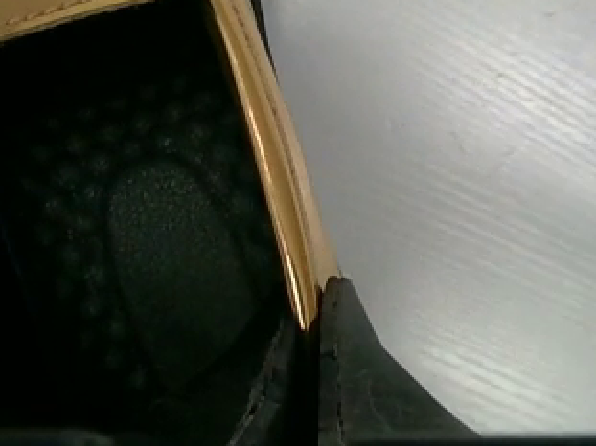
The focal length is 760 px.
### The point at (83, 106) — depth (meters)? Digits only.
0.20

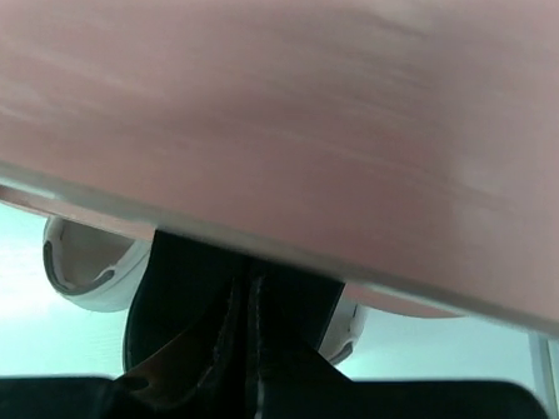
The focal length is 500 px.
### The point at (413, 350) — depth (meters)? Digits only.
0.39

